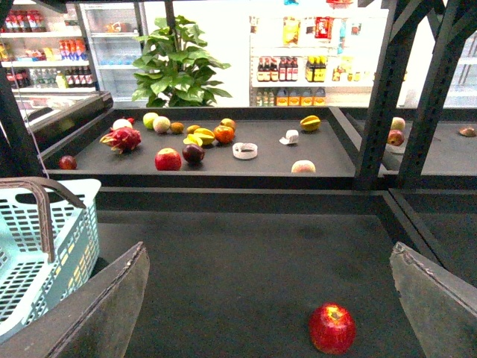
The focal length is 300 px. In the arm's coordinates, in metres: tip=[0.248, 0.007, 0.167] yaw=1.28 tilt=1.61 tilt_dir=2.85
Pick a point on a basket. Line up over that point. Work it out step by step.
Basket: at (48, 240)
Where the gripper would land: below the image
Error right in the image ≈ -0.294 m
Error up in the image ≈ 0.265 m
Image right, in the arm's axes = (cos(yaw), sin(yaw)) = (cos(1.28), sin(1.28)) = (0.287, 0.958)
Image up, in the arm's axes = (-sin(yaw), cos(yaw)) = (-0.958, 0.287)
Move = error right × image right + error up × image up = -0.294 × (0.287, 0.958) + 0.265 × (-0.958, 0.287) = (-0.338, -0.206) m
Target = tip + move = (0.248, 0.007) + (-0.338, -0.206) = (-0.090, -0.199) m
Length of the move = √((-0.338)² + (-0.206)²) = 0.396 m
Lined up already (within 0.02 m)? 0.396 ≥ 0.02, so no
